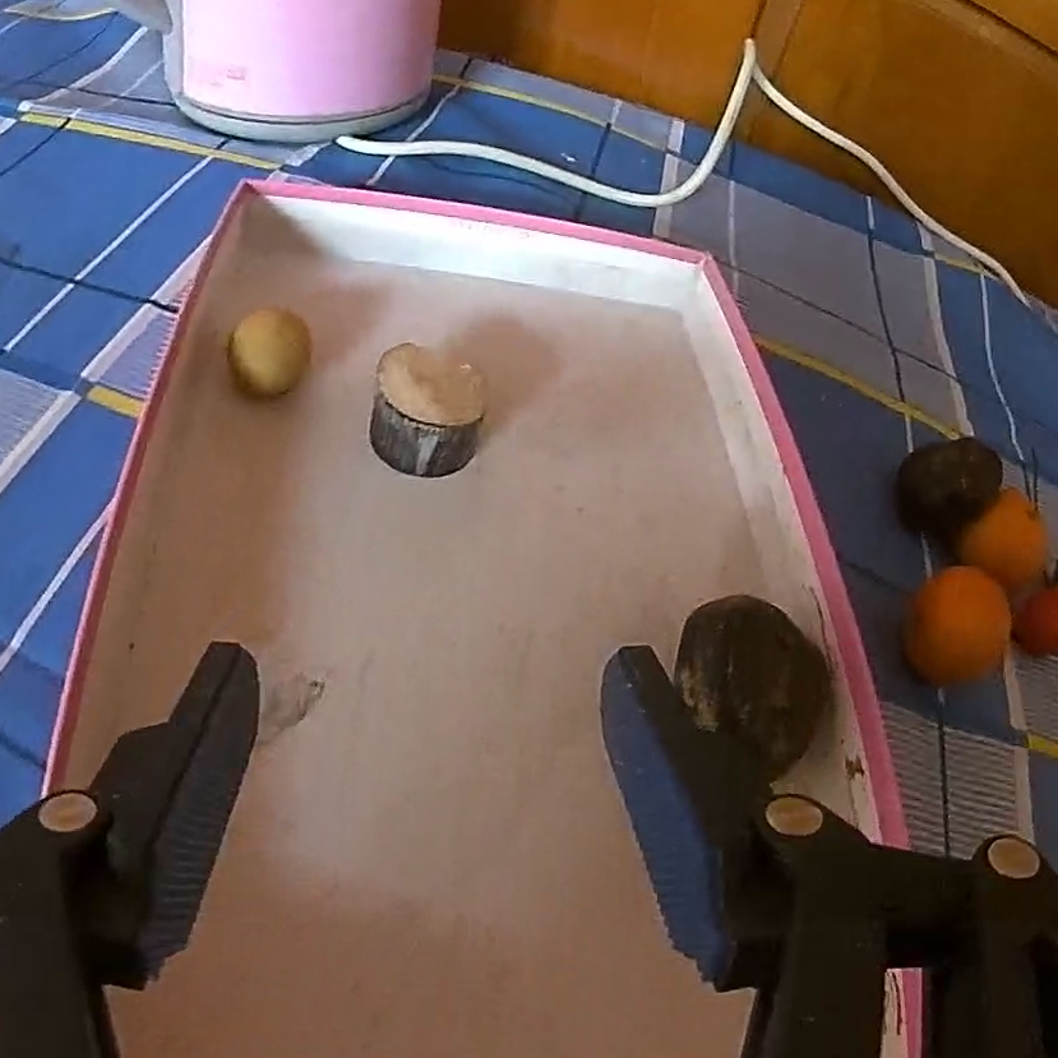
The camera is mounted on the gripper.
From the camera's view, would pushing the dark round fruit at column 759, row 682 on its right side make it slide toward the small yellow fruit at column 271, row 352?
yes
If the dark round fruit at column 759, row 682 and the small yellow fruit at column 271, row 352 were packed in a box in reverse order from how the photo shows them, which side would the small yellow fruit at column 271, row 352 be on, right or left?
right
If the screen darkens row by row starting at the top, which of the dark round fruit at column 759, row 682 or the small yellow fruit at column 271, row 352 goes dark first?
the small yellow fruit
